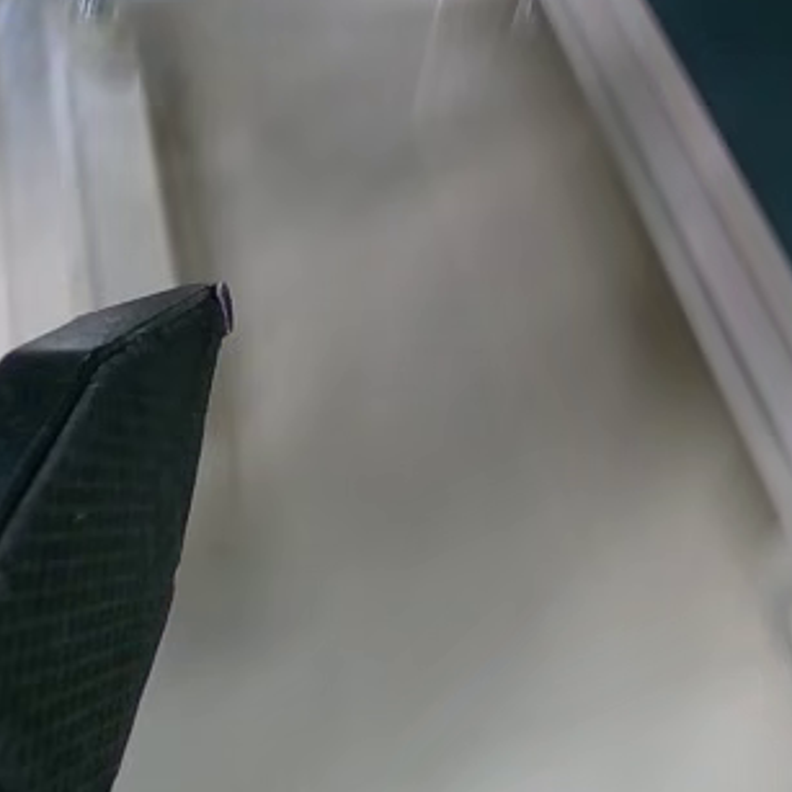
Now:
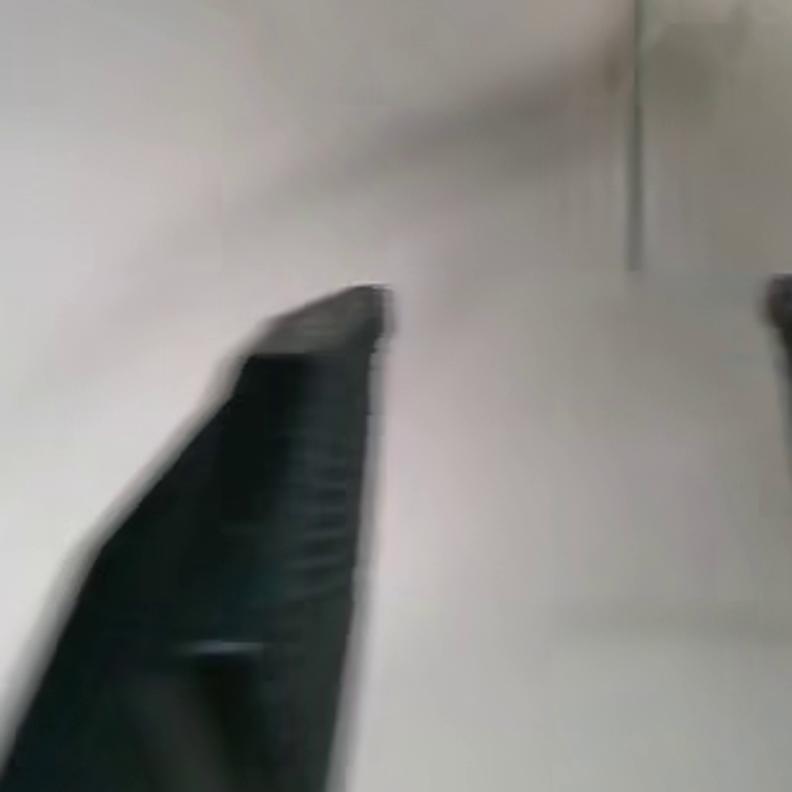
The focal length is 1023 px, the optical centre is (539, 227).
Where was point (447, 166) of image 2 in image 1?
hidden
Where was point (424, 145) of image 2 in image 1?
hidden
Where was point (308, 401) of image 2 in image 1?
on the gripper
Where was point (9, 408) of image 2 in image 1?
out of view
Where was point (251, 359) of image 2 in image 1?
on the gripper
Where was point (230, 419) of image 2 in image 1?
on the gripper
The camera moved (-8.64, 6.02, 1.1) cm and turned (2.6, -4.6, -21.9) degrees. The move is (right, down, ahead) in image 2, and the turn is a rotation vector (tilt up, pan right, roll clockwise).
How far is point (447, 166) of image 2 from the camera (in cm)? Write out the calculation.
Match in image 1: hidden, so can't triangulate
Depth by eye ≈ 20.3 cm
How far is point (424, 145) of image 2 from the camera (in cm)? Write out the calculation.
Match in image 1: hidden, so can't triangulate
Depth by eye ≈ 20.6 cm
